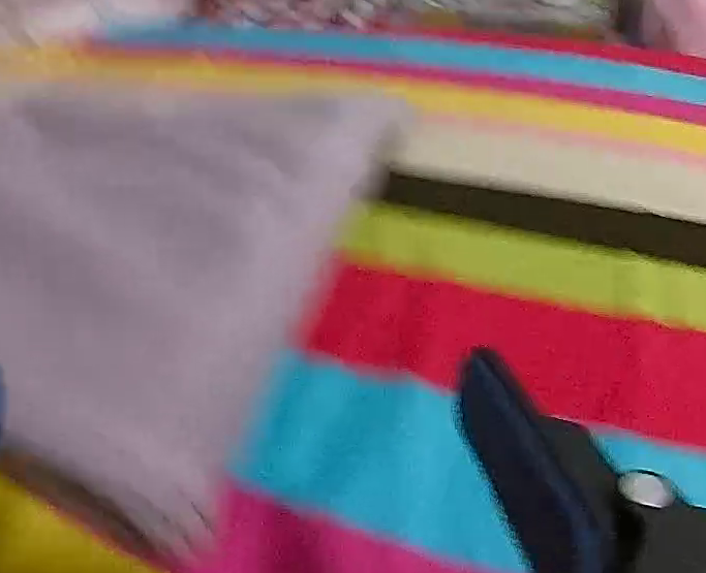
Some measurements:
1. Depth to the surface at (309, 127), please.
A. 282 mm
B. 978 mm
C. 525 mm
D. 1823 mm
A.
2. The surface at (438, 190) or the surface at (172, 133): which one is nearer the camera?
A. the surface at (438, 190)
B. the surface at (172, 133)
B.
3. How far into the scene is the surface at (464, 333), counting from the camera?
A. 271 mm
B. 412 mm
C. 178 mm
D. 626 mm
A.
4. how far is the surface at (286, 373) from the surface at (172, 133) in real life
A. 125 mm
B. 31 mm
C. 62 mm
A.
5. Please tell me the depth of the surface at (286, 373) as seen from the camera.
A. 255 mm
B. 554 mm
A.
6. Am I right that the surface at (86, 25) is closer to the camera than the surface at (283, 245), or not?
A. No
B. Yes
A.
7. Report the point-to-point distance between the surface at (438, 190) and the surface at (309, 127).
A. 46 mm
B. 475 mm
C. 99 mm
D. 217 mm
C.
